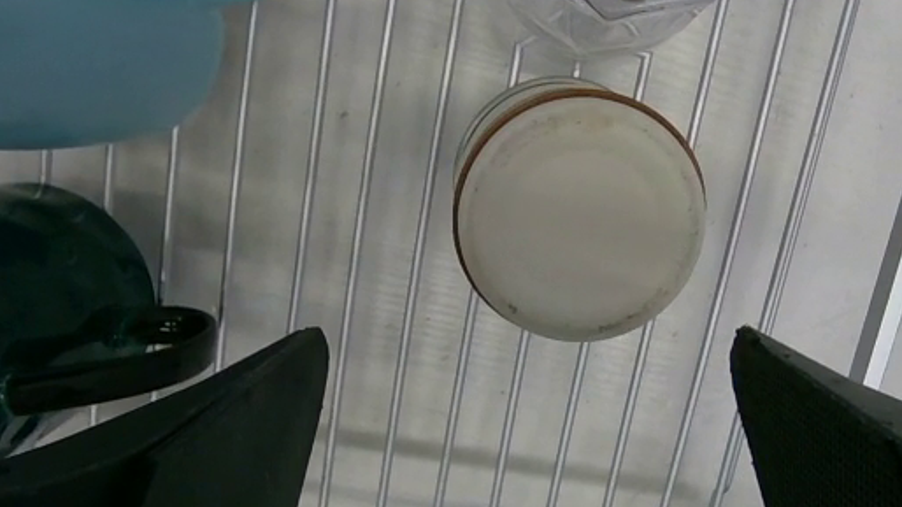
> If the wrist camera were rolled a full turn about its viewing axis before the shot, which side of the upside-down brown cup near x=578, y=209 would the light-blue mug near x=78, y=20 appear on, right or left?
left
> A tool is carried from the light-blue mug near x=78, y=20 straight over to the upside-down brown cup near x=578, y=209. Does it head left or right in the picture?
right
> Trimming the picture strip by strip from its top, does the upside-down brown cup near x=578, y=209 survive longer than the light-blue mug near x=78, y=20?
yes
